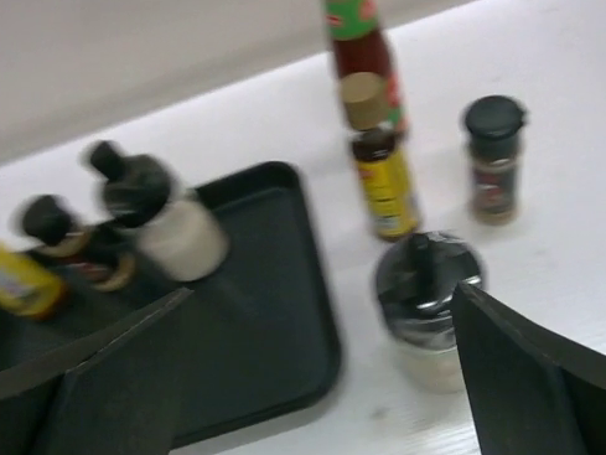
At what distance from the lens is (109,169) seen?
36.4 cm

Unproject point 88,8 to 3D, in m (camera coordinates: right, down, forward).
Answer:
(-0.234, -0.240, 0.552)

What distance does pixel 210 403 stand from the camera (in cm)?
37.7

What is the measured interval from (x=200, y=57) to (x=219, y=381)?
0.41 m

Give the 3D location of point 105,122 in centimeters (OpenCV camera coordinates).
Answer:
(-25.4, -13.6, 65.2)

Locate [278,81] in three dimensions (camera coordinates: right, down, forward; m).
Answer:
(-0.029, -0.174, 0.586)

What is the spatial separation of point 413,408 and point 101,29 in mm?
524

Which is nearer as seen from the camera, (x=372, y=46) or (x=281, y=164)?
(x=372, y=46)

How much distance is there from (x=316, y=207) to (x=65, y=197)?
316 millimetres

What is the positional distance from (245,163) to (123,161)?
6.68 inches

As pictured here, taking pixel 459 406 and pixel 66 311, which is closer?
pixel 459 406

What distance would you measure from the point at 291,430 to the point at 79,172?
16.57 inches

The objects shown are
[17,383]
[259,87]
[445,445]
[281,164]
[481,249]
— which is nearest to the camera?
[17,383]

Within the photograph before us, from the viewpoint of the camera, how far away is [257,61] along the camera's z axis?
62.8 cm

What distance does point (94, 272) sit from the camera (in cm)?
45.2

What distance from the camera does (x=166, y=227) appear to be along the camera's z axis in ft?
1.29

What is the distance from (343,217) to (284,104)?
0.18 m

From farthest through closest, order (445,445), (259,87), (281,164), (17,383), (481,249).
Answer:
(259,87) > (281,164) > (481,249) > (445,445) > (17,383)

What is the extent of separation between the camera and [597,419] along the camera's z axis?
0.208 ft

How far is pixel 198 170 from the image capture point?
538mm

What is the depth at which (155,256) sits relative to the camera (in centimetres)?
41.8

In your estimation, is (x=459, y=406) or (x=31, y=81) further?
(x=31, y=81)

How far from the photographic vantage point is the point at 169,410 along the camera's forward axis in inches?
5.08
